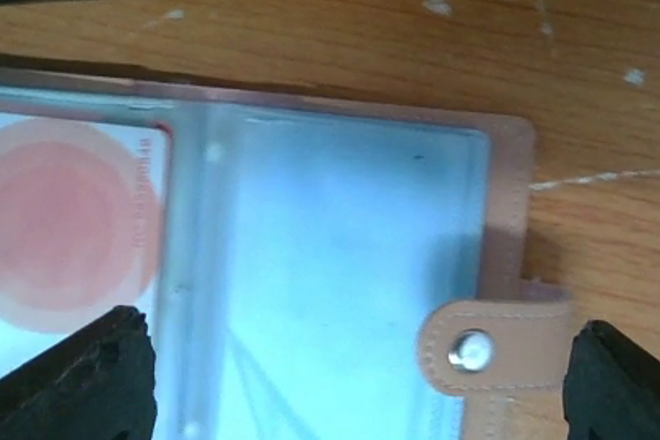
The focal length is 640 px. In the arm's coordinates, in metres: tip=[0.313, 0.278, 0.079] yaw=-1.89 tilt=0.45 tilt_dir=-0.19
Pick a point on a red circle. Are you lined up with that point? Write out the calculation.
Red circle: at (54, 211)
Spot straight below the gripper: (385, 253)
Error right in the image ≈ -0.080 m
Error up in the image ≈ 0.010 m
Image right, in the arm's axes = (cos(yaw), sin(yaw)) = (cos(-1.89), sin(-1.89)) = (-0.314, -0.949)
Image up, in the arm's axes = (-sin(yaw), cos(yaw)) = (0.949, -0.314)
Move = error right * image right + error up * image up = -0.080 * (-0.314, -0.949) + 0.010 * (0.949, -0.314) = (0.035, 0.073) m
Target = tip + move = (0.313, 0.278) + (0.035, 0.073) = (0.348, 0.351) m
Length of the move = sqrt(0.035^2 + 0.073^2) = 0.081 m
Lined up (within 0.02 m)? 0.081 >= 0.02, so no
